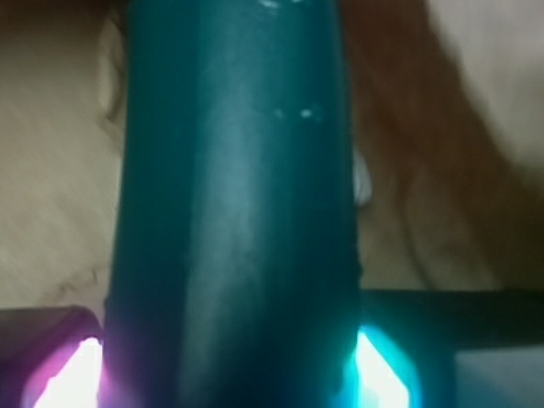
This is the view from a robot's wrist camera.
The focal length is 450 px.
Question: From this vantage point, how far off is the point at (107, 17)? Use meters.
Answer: About 0.15 meters.

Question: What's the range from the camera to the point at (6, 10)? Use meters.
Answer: About 0.13 meters.

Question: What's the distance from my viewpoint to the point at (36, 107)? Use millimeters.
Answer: About 139 millimeters.

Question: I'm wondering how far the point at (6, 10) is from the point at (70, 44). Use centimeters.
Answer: About 2 centimeters.

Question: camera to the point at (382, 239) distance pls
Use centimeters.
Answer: About 16 centimeters.

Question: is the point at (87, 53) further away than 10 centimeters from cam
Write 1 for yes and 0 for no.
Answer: 1

